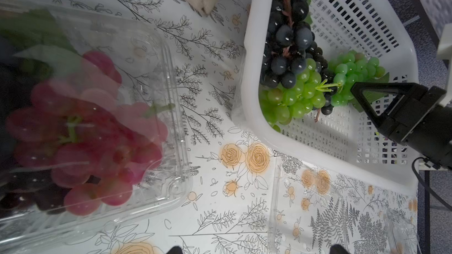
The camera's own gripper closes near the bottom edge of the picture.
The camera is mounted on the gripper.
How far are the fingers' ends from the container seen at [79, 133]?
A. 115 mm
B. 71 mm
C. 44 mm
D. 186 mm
A.
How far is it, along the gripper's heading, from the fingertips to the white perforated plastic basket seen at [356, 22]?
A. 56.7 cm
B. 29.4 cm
B.
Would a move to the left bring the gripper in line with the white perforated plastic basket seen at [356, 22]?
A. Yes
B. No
B.
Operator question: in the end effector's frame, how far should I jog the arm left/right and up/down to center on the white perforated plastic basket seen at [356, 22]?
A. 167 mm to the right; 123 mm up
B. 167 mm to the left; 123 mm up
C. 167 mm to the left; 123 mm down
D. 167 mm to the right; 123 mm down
A.
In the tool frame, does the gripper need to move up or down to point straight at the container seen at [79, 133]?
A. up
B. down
A.
